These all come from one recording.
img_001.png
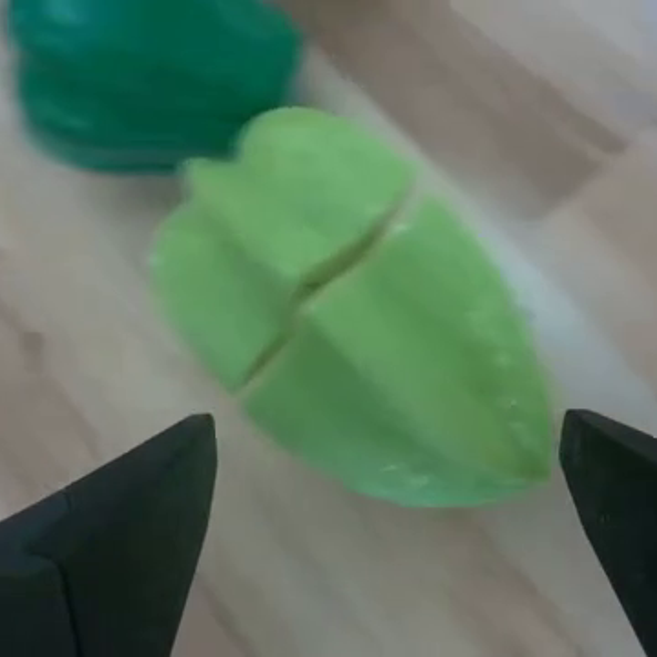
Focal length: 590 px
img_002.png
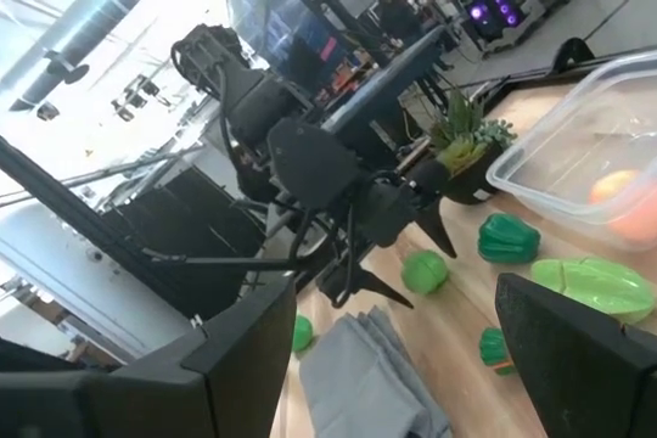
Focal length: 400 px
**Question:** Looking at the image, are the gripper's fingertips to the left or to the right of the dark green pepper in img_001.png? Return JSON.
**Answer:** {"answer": "right"}

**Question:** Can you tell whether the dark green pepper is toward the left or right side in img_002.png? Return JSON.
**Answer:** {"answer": "right"}

